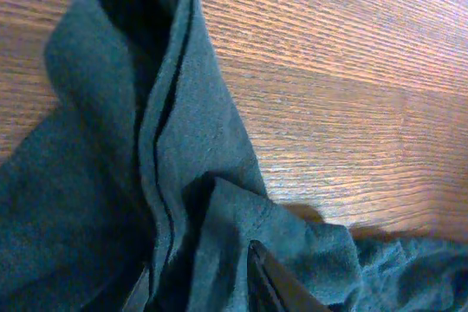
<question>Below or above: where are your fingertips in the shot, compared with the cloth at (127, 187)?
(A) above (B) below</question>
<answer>(B)</answer>
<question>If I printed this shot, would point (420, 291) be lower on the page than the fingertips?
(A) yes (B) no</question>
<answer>(A)</answer>
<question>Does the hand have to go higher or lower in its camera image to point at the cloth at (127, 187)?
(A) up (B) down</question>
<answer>(A)</answer>
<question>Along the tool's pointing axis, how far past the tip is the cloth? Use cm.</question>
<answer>1.1 centimetres</answer>
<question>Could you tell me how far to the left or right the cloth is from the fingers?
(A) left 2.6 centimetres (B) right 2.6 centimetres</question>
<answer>(A)</answer>
